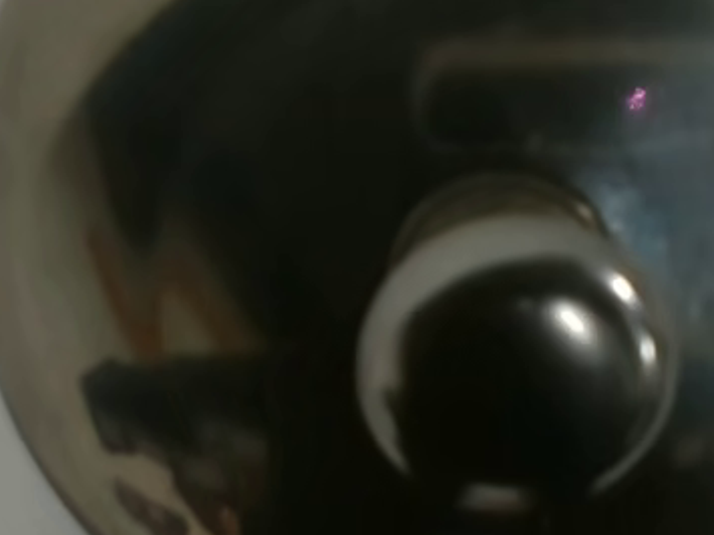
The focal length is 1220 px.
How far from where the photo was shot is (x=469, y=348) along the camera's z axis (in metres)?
0.08

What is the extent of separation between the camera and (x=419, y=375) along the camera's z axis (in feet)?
0.26

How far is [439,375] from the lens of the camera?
0.08 meters

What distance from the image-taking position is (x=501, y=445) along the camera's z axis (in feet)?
0.25

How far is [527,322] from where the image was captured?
0.08m

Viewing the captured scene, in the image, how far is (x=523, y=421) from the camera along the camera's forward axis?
7.7 centimetres

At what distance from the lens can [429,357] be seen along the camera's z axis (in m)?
0.08
